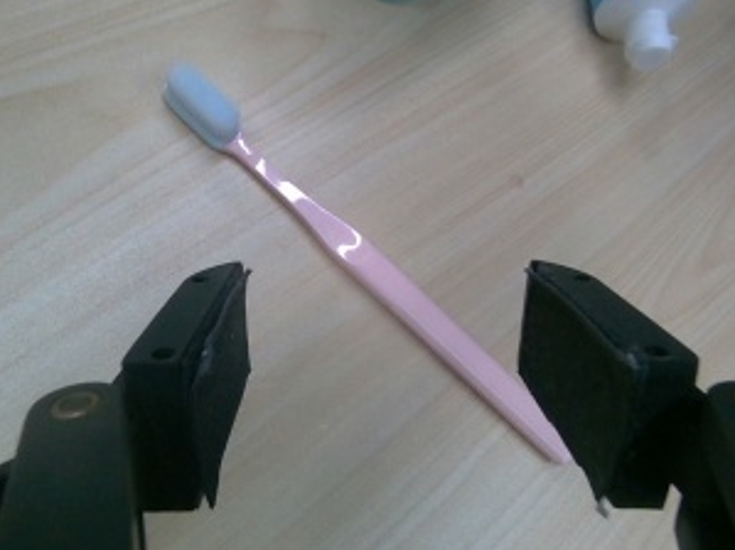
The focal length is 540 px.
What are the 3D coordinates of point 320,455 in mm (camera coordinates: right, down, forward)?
(-15, 56, 164)

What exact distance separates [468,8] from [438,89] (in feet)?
0.15

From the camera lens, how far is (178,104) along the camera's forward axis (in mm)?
167

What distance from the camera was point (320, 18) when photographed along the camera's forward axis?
0.657 ft

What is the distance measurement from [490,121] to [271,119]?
0.09 metres

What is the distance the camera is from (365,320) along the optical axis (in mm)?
180

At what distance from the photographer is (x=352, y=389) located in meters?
0.17

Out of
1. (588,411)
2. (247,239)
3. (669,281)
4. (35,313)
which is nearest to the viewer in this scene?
(588,411)

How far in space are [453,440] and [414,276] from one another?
57 mm

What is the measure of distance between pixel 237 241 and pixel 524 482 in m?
0.13

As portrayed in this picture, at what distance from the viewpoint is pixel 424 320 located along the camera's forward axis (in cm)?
18.6

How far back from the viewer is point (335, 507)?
162 mm

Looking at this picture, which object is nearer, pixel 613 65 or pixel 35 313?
pixel 35 313

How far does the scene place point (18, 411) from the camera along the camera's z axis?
13.8 centimetres

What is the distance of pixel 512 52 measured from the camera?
0.23 m

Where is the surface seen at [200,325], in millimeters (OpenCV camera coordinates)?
(-25, 7, 77)

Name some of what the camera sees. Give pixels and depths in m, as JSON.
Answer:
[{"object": "toothbrush", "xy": [355, 246], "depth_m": 0.184}, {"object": "toothpaste cap", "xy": [650, 42], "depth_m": 0.226}]

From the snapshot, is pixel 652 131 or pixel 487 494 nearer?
pixel 487 494
